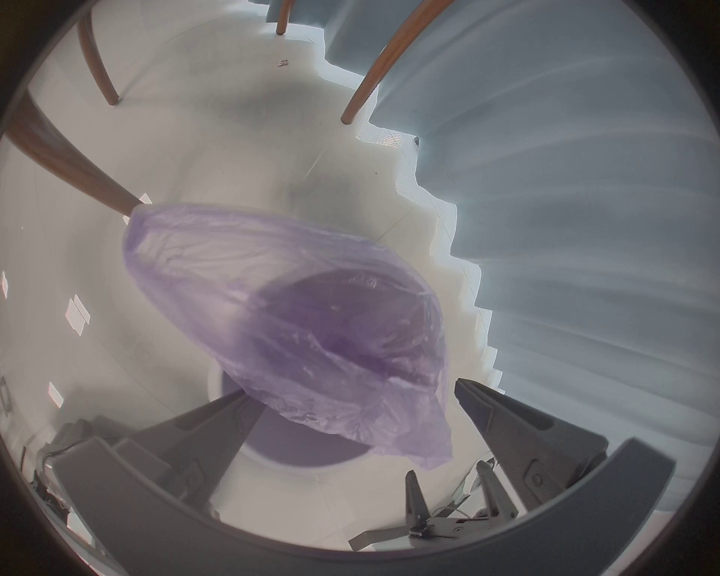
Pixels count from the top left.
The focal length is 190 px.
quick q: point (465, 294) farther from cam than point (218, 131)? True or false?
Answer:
True.
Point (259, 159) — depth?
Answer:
About 29.8 cm.
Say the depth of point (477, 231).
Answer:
About 41.8 cm.
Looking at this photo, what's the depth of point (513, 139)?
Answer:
About 20.4 cm.
